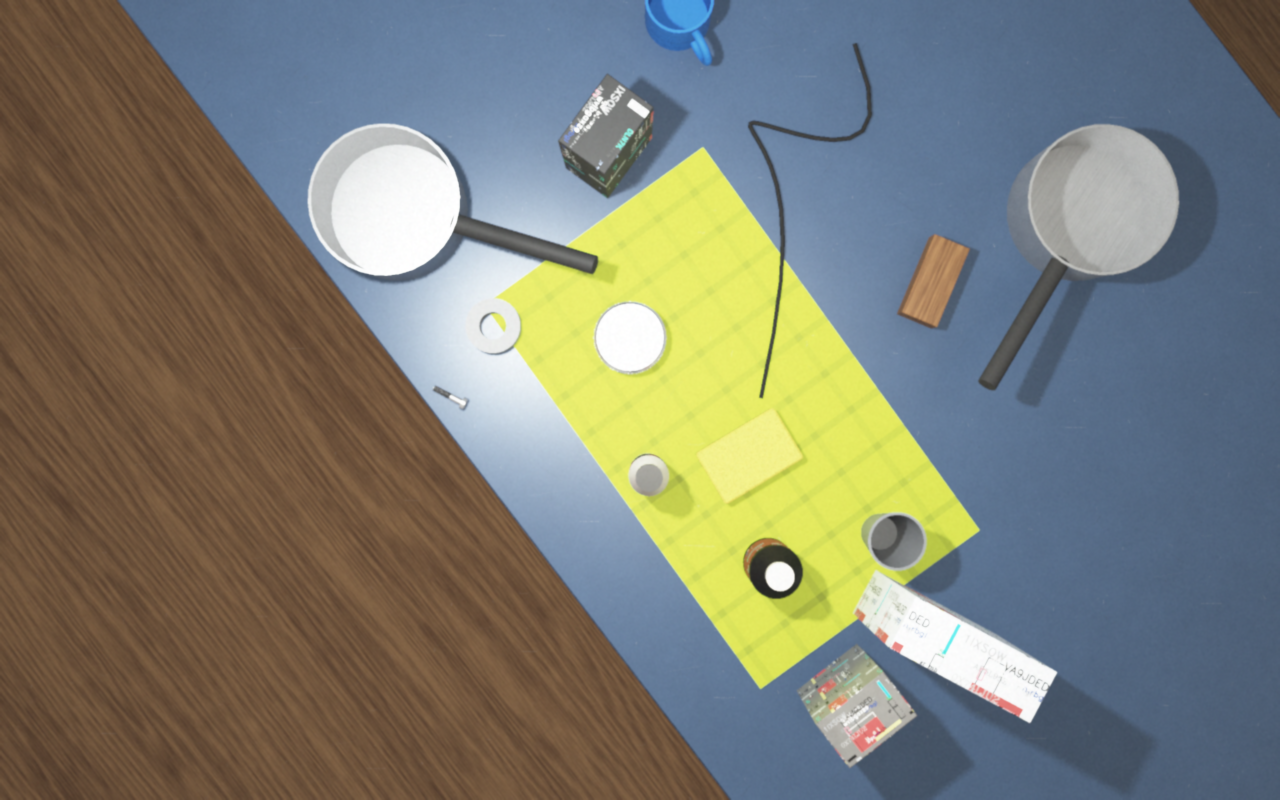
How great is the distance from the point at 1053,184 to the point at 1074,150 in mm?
48

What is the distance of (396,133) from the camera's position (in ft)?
4.980

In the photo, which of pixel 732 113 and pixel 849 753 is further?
pixel 732 113

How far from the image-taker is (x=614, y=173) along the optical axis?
4.878 ft

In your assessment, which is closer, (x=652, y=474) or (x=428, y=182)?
(x=652, y=474)

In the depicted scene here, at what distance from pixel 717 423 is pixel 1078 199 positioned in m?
0.507

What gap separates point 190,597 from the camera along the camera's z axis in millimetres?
2307

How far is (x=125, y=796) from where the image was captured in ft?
7.560

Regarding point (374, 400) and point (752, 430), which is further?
point (374, 400)

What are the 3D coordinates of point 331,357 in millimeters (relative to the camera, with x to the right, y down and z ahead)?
(-539, -74, 2311)

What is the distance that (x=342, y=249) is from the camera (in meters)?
1.568

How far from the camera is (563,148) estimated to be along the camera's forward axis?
144.3 centimetres

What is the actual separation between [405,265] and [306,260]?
80.0 centimetres

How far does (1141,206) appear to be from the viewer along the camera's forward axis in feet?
5.184

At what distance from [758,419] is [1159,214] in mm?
520

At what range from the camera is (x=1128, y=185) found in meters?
1.580

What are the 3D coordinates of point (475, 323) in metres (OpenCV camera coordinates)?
(-0.194, -0.090, 1.559)
